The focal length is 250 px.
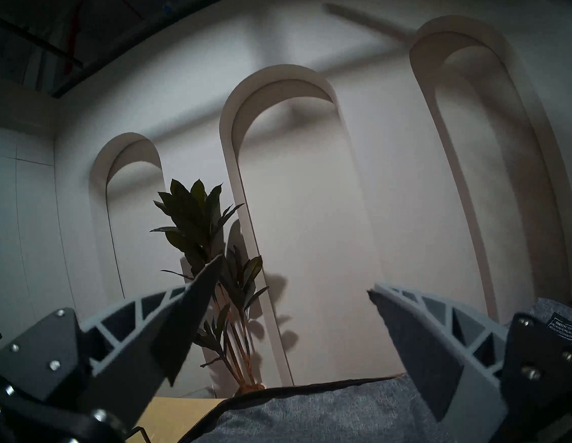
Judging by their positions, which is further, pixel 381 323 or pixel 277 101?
pixel 277 101

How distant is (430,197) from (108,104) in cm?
251.2

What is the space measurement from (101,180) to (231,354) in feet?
5.99

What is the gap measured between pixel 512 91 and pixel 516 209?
829 millimetres

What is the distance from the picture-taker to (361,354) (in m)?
1.55

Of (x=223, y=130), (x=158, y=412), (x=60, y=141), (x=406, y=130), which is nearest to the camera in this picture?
(x=158, y=412)

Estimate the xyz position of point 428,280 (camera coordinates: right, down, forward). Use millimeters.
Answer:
(797, 336, 1307)

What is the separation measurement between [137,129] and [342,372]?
7.540 feet

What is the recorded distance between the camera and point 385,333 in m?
1.52

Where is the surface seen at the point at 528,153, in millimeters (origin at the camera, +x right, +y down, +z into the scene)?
(1602, -445, 1312)

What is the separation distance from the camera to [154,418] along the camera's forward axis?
1.496 ft

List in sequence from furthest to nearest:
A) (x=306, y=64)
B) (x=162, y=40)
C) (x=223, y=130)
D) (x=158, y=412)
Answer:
(x=162, y=40), (x=223, y=130), (x=306, y=64), (x=158, y=412)

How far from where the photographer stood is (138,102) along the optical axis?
1.77 m

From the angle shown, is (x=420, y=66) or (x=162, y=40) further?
(x=162, y=40)

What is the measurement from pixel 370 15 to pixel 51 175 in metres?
2.89

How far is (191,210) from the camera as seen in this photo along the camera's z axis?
1323 mm

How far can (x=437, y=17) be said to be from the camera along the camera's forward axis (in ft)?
4.24

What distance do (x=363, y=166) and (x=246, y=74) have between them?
1.00 m

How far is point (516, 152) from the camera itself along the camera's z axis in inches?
52.58

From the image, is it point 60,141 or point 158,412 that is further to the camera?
point 60,141

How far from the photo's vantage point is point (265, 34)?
5.107ft

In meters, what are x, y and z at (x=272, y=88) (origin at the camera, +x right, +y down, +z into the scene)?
(-0.100, -0.977, 1.730)

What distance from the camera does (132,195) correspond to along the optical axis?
77.49 inches
